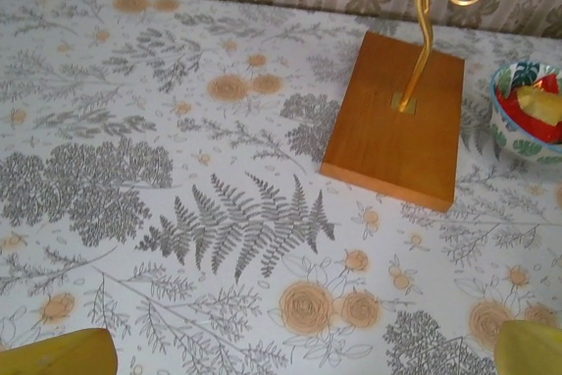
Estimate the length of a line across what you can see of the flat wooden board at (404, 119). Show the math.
Real size ≈ 11.8 cm
Edges: (344, 101), (458, 137)
Size in pixels = √((458 − 344)² + (137 − 101)²) = 120 px
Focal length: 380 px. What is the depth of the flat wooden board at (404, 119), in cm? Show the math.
Distance = focal length × real size / size in pixels = 380 × 11.8 / 120 = 37.4 cm
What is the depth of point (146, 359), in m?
0.254
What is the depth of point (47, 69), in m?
0.382
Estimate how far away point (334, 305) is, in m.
0.289
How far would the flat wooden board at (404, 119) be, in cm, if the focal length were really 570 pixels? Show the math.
Distance = focal length × real size / size in pixels = 570 × 11.8 / 120 = 56.0 cm
